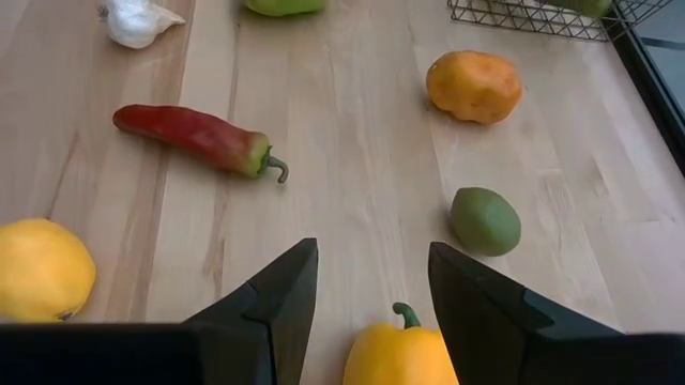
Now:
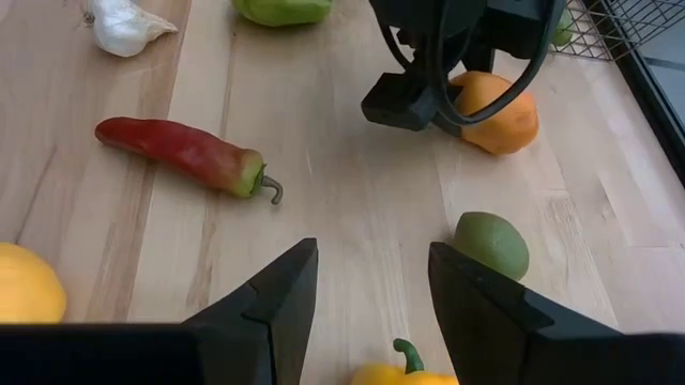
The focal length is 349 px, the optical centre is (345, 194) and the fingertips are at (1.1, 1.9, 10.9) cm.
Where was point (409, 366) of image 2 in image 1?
[407, 324]
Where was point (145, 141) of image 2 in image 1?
[159, 126]
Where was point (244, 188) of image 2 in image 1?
[252, 169]
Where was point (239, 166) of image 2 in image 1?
[247, 148]
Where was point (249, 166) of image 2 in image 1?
[256, 148]
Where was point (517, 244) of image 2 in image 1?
[510, 218]
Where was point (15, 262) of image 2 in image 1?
[50, 234]
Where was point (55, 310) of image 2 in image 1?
[86, 277]
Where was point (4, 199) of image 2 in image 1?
[35, 181]
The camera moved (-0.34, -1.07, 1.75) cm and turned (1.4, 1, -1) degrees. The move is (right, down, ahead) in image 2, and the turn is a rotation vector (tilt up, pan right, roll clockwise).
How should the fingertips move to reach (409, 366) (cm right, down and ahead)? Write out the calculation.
Match in image 1: (407, 324)
Lens distortion: small
With the camera's turn undone = (407, 324) rotated by (-1.4, -1, 1) degrees = (399, 334)
Disparity in y = 334 - 366 = -32 px
Pixels from centre = 334 - 194 = 140 px
Depth = (focal length * move down - pixels from centre * move ahead) / disparity = (349 * (-1.07) - 140 * 1.75) / (-32) = (-373.43 - 245) / (-32) = -618.43 / (-32) = 19.3 cm
Right of the camera = (x - centre x) * depth / focal length = (409 - 345) * 19.3 / 349 = 3.5 cm
Down from the camera = (y - centre y) * depth / focal length = (366 - 194) * 19.3 / 349 = 9.5 cm
From the fingertips = (right, down, depth) - fingertips = (3.5, 9.5, 19.3) - (1.1, 1.9, 10.9) = (2.4, 7.6, 8.4) cm
If I closed now, would that point be between the fingertips? no
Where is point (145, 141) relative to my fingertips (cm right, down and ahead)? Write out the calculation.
Match in image 1: (159, 126)
Lens distortion: small, but the parallax is too slight for a reliable depth
Estimated depth ≈ 23.7 cm
Right of the camera ≈ -13.8 cm
Down from the camera ≈ -3.6 cm
From the fingertips = (right, down, depth) - fingertips = (-13.8, -3.6, 23.7) - (1.1, 1.9, 10.9) = (-14.9, -5.5, 12.8) cm
If I closed now, would that point be between the fingertips? no
